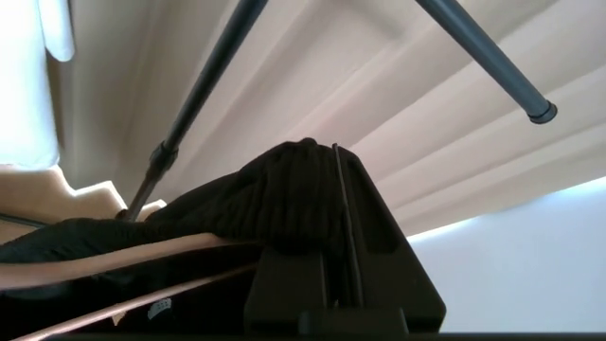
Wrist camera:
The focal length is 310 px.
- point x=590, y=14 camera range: 18.2 in.
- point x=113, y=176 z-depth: 42.3 in.
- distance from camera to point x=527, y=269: 34.1 in.
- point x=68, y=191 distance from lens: 40.7 in.
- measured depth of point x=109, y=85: 26.2 in.
